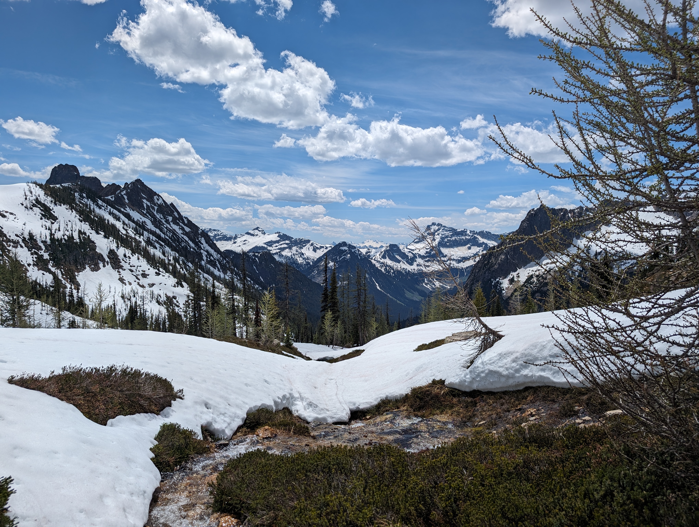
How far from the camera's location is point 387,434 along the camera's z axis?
982 cm

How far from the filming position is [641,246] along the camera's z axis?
12.3ft

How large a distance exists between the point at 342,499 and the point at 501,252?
13.1 feet

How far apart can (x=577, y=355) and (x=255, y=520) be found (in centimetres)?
486

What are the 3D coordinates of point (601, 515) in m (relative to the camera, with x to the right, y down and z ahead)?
(2.67, 2.67, 3.38)

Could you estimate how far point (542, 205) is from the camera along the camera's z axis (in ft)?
14.3

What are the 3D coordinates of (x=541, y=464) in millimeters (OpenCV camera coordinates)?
(2970, 3113, 4938)

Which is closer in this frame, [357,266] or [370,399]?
[370,399]

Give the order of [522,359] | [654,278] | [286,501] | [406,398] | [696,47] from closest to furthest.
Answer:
1. [696,47]
2. [654,278]
3. [286,501]
4. [522,359]
5. [406,398]

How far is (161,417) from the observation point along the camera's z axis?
8.48 metres

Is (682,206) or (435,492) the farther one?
(435,492)

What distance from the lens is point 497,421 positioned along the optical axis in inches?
378

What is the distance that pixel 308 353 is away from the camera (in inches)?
1833

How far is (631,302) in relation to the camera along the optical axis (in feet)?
12.0

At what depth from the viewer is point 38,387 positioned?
6.91m

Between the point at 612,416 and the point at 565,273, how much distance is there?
5.08m

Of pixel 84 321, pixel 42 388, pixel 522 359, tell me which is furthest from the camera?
pixel 84 321

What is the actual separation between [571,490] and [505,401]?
7.46m

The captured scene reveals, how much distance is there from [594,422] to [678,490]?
165 inches

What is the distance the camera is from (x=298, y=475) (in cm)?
539

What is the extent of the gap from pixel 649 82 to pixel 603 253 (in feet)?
6.63

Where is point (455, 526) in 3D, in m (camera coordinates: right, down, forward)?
(1.30, 3.24, 3.93)
